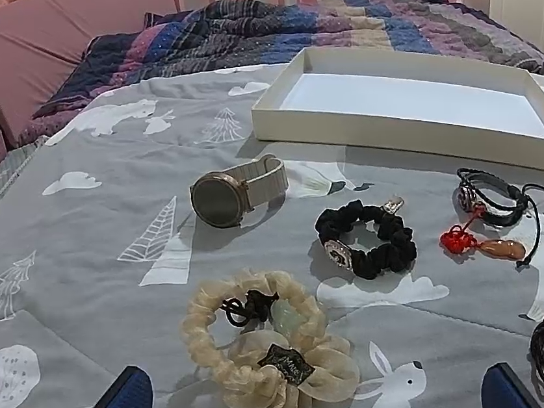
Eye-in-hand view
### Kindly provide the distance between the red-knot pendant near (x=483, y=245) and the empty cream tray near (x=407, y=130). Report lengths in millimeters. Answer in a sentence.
The red-knot pendant near (x=483, y=245) and the empty cream tray near (x=407, y=130) are 143 millimetres apart.

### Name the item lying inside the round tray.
The tray is rectangular, and it's empty.

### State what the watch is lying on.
The watch is lying on a grey printed bed cover.

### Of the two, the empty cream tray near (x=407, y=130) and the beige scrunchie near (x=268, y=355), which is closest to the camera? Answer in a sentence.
Of the empty cream tray near (x=407, y=130) and the beige scrunchie near (x=268, y=355), the one in front from the camera's view is the beige scrunchie.

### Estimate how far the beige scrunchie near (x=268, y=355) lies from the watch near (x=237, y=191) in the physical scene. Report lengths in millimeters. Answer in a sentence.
The segment joining the watch near (x=237, y=191) and the beige scrunchie near (x=268, y=355) has a length of 128 millimetres.

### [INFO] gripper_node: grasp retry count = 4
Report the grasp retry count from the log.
4 retries

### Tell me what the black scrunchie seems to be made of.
Fabric

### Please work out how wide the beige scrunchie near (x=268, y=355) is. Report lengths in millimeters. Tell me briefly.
Measured across, the beige scrunchie near (x=268, y=355) comes to 62 millimetres.

